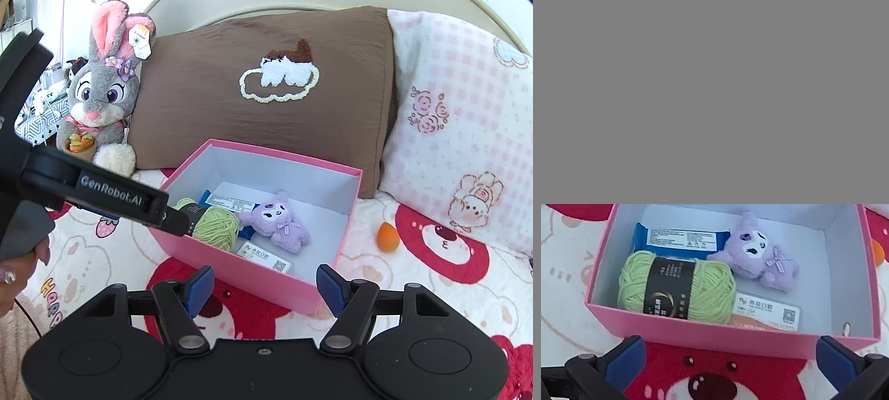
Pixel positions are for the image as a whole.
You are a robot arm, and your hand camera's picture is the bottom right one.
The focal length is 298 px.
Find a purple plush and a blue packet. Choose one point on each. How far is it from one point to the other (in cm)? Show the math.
Purple plush: pixel (757, 256), depth ≈ 36.1 cm
Blue packet: pixel (681, 240), depth ≈ 38.0 cm
Offset across the image ≈ 9.8 cm
Depth offset = 38.0 - 36.1 = 1.9 cm
Distance = √(offset across the image² + depth offset²) = √(9.8² + 1.9²) = 10.0 cm
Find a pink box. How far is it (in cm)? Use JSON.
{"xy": [693, 331], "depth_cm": 27.1}
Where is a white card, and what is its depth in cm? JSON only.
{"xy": [769, 315], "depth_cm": 33.9}
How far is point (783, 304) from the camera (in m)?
0.348
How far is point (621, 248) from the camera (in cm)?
32.7
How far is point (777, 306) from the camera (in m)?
0.346
